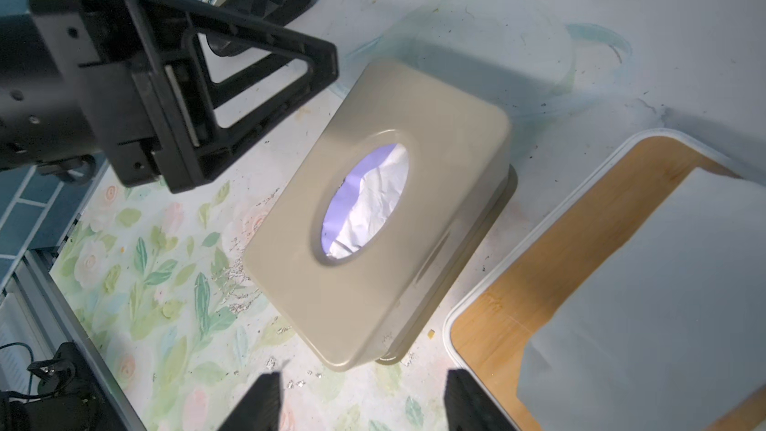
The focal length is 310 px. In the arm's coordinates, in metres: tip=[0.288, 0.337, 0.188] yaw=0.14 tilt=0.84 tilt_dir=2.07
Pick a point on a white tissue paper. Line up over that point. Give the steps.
White tissue paper: at (665, 341)
Going straight down, the gripper lands at: (435, 339)
Offset right in the picture: about 0.104 m
Offset up in the picture: about 0.010 m
Picture right, in the arm's axes = (cos(yaw), sin(yaw)) = (cos(0.14), sin(0.14)) = (0.990, 0.140)
Picture up, in the arm's axes = (-sin(yaw), cos(yaw)) = (-0.140, 0.990)
Move = offset right * picture right + offset up * picture up = 0.104 * (0.990, 0.140) + 0.010 * (-0.140, 0.990) = (0.102, 0.024) m
New position = tip + move = (0.288, 0.337) + (0.102, 0.024) = (0.390, 0.361) m
Distance to move = sqrt(0.102^2 + 0.024^2) = 0.105 m
Lined up already (within 0.02 m)? 0.105 >= 0.02, so no
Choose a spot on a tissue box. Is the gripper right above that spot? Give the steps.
Tissue box: at (352, 303)
Going straight down, the gripper lands at: (435, 339)
Offset right in the picture: about -0.035 m
Offset up in the picture: about 0.023 m
Picture right, in the arm's axes = (cos(yaw), sin(yaw)) = (cos(0.14), sin(0.14)) = (0.990, 0.140)
Picture up, in the arm's axes = (-sin(yaw), cos(yaw)) = (-0.140, 0.990)
Move = offset right * picture right + offset up * picture up = -0.035 * (0.990, 0.140) + 0.023 * (-0.140, 0.990) = (-0.038, 0.018) m
New position = tip + move = (0.288, 0.337) + (-0.038, 0.018) = (0.250, 0.355) m
Distance to move = sqrt((-0.038)^2 + 0.018^2) = 0.042 m
Lined up (within 0.02 m)? 0.042 >= 0.02, so no
